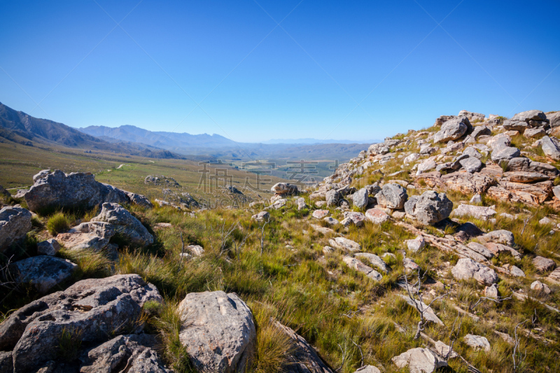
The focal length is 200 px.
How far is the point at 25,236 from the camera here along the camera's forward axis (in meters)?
3.75

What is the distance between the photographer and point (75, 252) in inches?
153

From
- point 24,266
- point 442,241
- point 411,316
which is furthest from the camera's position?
point 442,241

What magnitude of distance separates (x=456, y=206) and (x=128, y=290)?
11.2 meters

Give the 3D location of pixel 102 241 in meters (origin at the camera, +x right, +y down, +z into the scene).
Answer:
(-3.84, 1.20, 4.40)

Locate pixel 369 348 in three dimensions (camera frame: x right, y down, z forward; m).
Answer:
(1.54, 2.79, 3.51)

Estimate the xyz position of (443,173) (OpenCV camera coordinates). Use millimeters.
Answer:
(8634, -703, 10742)

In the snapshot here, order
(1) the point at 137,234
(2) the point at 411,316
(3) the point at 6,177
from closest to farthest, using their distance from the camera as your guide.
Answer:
(2) the point at 411,316
(1) the point at 137,234
(3) the point at 6,177

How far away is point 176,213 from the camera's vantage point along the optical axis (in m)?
9.30

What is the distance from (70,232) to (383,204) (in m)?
10.3

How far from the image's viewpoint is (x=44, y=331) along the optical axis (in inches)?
82.8

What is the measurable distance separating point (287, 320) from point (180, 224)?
5448 mm

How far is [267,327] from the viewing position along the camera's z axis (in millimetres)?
3000

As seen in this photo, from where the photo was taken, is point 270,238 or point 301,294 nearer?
point 301,294

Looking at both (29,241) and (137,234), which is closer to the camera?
(29,241)

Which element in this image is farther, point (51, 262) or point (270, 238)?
point (270, 238)

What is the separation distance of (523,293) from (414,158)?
10944 millimetres

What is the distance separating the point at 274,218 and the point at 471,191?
9010 millimetres

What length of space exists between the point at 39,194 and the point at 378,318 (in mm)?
9008

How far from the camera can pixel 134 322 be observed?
271cm

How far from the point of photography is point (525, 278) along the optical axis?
17.2ft

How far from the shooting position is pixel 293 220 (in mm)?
9375

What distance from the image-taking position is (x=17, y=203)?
19.7 ft
